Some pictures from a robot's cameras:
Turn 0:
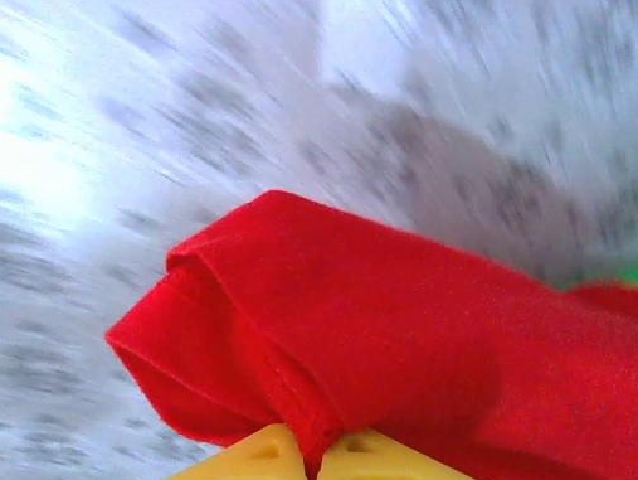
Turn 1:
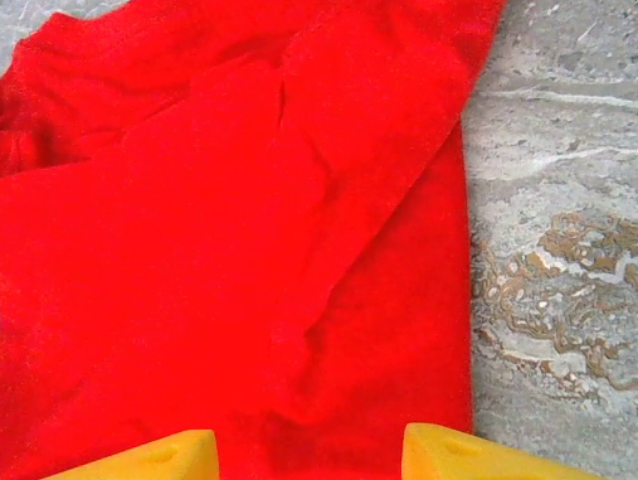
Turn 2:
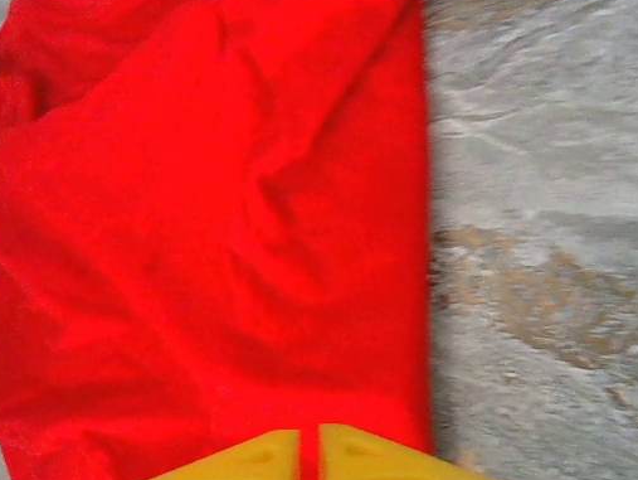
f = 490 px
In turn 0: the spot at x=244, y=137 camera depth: 0.218 metres.
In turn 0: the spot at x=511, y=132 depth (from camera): 0.253 metres.
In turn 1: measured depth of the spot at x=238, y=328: 0.177 metres.
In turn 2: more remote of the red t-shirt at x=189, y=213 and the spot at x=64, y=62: The spot at x=64, y=62.
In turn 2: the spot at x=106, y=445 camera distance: 0.213 metres.
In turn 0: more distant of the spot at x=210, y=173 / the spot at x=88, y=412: The spot at x=88, y=412.
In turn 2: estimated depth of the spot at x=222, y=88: 0.186 metres.
